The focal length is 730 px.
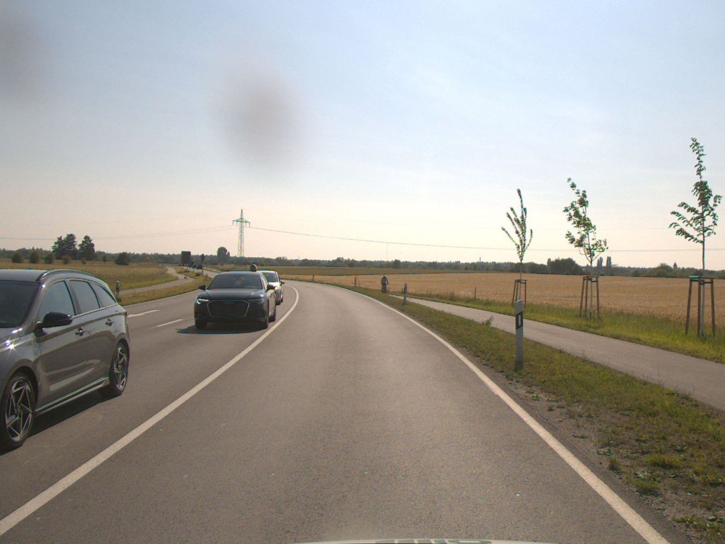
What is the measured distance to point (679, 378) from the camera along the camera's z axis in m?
11.9

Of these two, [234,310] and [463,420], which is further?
[234,310]

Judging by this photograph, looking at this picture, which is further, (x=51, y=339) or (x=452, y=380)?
(x=452, y=380)

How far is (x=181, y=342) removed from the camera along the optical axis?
1534cm

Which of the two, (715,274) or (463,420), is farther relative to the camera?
(715,274)

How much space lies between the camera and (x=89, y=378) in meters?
7.93

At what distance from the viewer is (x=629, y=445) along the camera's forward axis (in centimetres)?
647

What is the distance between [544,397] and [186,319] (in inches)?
615

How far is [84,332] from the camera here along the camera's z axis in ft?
25.8

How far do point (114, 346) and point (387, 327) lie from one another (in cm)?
1139

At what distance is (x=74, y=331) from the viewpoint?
763cm

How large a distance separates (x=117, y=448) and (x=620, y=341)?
15.8 meters

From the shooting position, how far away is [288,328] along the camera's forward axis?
764 inches

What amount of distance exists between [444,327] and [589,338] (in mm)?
4052

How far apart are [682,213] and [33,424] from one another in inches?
779

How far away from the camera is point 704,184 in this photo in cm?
2153

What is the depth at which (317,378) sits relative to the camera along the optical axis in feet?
34.0

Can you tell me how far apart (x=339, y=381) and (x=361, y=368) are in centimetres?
161

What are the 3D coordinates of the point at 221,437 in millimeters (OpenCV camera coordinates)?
(-1287, 1442, 6761)

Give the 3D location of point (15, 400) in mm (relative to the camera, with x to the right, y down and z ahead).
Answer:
(-2948, 1035, 6360)

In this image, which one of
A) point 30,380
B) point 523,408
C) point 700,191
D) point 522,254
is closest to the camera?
point 30,380

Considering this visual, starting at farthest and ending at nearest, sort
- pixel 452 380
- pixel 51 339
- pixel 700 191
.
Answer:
pixel 700 191
pixel 452 380
pixel 51 339

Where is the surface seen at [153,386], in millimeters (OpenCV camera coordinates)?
(-2694, 1408, 9586)
